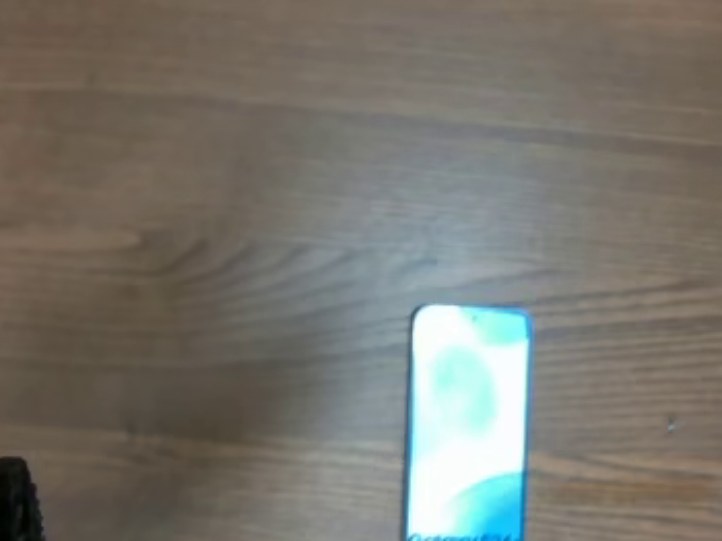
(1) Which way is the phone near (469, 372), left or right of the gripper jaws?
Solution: right
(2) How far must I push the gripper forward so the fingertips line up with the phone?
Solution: 0.278 m
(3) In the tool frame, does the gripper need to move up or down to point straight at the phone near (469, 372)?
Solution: down
